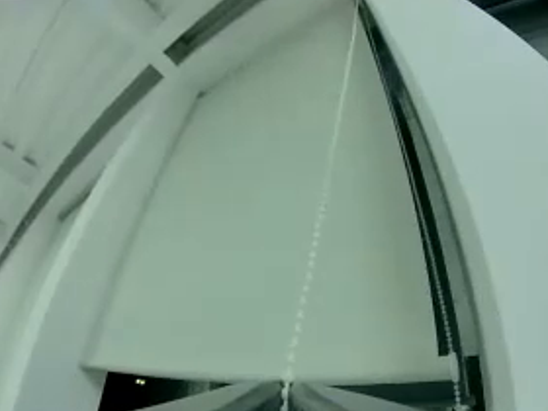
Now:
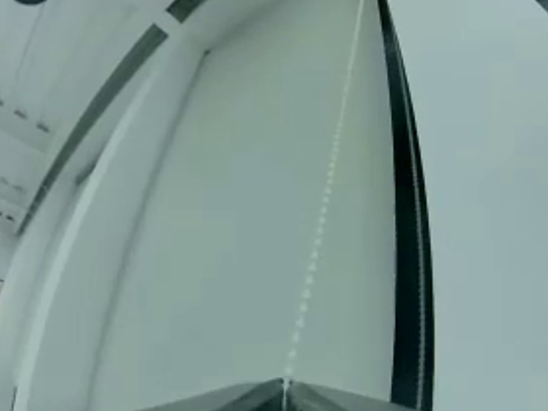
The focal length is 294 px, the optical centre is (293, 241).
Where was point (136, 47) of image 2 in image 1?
[131, 87]
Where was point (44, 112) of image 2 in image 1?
[32, 145]
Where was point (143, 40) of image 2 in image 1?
[139, 80]
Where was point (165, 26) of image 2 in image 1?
[161, 67]
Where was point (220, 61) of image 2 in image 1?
[214, 102]
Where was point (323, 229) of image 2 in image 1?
[330, 243]
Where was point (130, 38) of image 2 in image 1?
[126, 77]
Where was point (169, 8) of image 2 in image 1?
[166, 51]
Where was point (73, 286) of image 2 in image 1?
[62, 313]
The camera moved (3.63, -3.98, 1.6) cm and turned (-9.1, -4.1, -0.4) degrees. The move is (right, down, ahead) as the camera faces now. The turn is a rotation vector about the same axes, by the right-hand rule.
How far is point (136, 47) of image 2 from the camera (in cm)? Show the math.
In image 1: (131, 87)
Lens distortion: too large to triangulate
Estimated depth ~ 116.7 cm
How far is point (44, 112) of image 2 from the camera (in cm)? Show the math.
In image 1: (32, 145)
Lens distortion: too large to triangulate
Estimated depth ~ 172.5 cm
